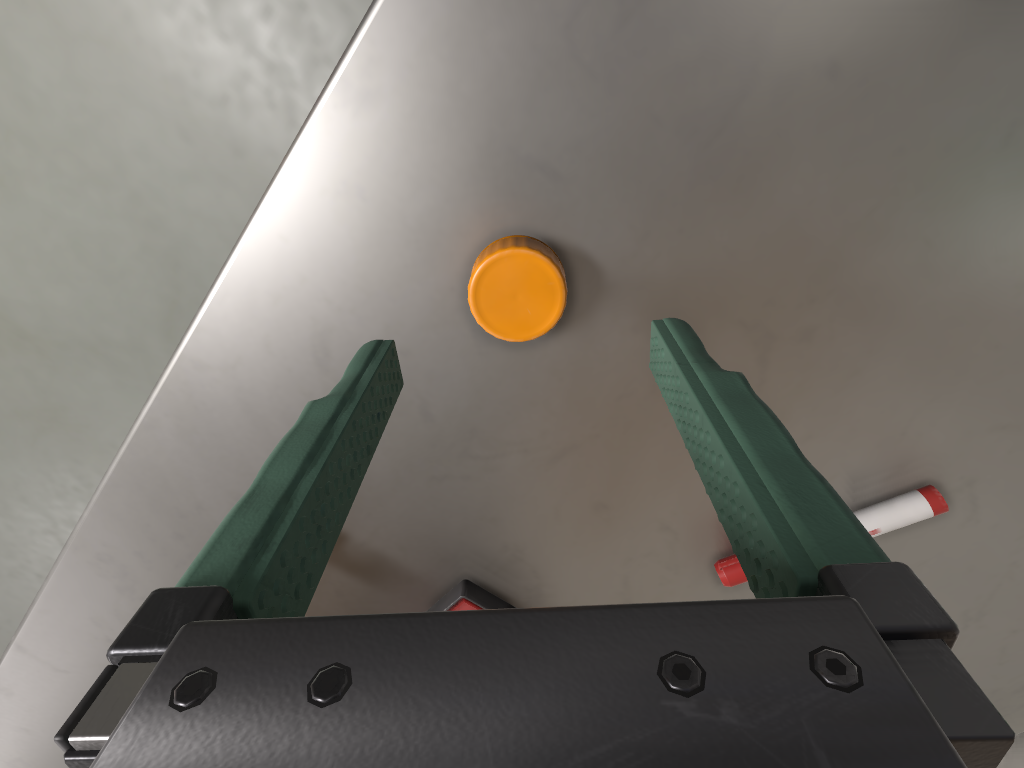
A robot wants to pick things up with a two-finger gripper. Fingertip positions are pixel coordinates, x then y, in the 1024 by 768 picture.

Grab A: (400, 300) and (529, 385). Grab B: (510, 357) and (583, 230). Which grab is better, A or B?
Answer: B

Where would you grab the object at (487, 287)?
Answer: [[449, 280], [586, 286]]

